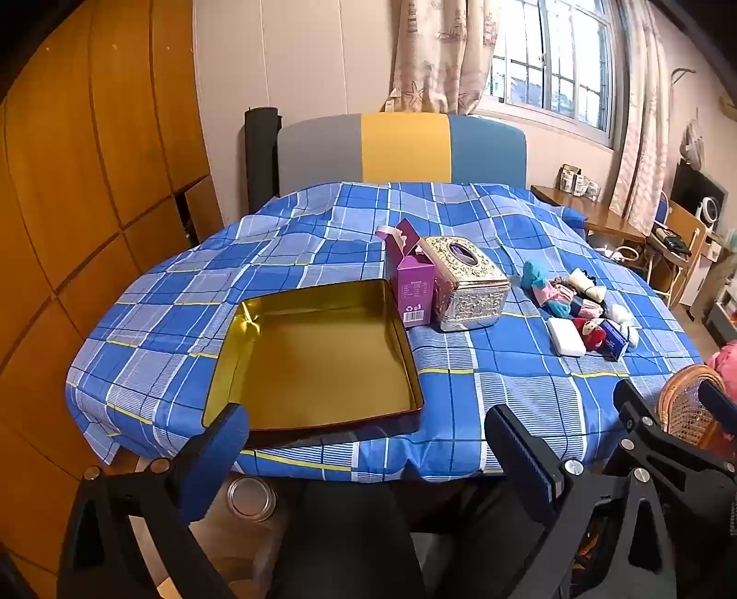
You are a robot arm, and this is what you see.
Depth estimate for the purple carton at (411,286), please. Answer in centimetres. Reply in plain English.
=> Close to 42.9 cm.
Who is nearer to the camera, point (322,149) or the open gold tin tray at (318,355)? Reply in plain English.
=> Looks like the open gold tin tray at (318,355).
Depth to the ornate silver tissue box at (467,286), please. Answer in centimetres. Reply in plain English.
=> Around 40.9 cm.
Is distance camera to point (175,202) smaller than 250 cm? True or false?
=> True.
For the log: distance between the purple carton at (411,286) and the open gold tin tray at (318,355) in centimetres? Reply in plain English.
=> They're about 18.3 cm apart.
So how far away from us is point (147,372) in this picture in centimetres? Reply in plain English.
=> I'd estimate 43.1 cm.
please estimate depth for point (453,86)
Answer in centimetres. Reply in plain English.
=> Estimated at 91.0 cm.
